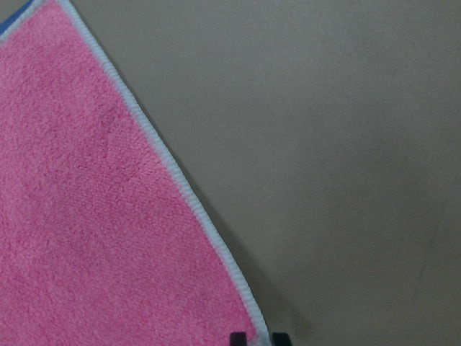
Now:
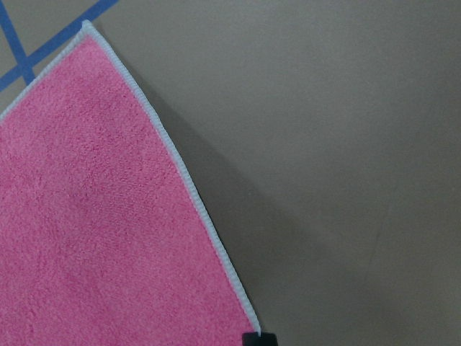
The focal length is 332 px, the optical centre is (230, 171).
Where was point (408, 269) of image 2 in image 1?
[448, 285]
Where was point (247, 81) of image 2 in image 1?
[244, 45]
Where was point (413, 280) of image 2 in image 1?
[455, 298]
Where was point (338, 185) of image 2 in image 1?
[359, 175]
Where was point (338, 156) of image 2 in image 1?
[358, 139]
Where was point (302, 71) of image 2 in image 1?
[314, 30]
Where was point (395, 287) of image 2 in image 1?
[431, 308]
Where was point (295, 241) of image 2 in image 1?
[303, 245]
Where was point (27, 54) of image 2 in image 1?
out of view
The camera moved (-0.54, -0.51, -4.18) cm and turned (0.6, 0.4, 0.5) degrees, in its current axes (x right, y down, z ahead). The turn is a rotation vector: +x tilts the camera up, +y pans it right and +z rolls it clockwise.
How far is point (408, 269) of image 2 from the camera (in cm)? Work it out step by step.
Match in image 1: (448, 285)
Lens distortion: small
Corrected for the turn = (448, 285) rotated by (-0.6, -0.4, -0.5) degrees = (446, 286)
Shift in x = 446 - 408 = 38 px
Pixels from centre = 446 - 230 = 216 px
Depth = (focal length * move right - pixels from centre * move ahead) / shift = (332 * (-0.54) - 216 * (-4.18)) / 38 = (-179.28 - (-902.88)) / 38 = 723.6 / 38 = 19.0 cm
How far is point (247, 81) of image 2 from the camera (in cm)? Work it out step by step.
Match in image 1: (244, 45)
Lens distortion: small
Corrected for the turn = (244, 45) rotated by (-0.6, -0.4, -0.5) degrees = (241, 49)
Shift in y = 49 - 81 = -32 px
Pixels from centre = 49 - 171 = -122 px
Depth = (focal length * move down - pixels from centre * move ahead) / shift = (332 * (-0.51) - (-122) * (-4.18)) / (-32) = (-169.32 - 509.96) / (-32) = -679.28 / (-32) = 21.2 cm
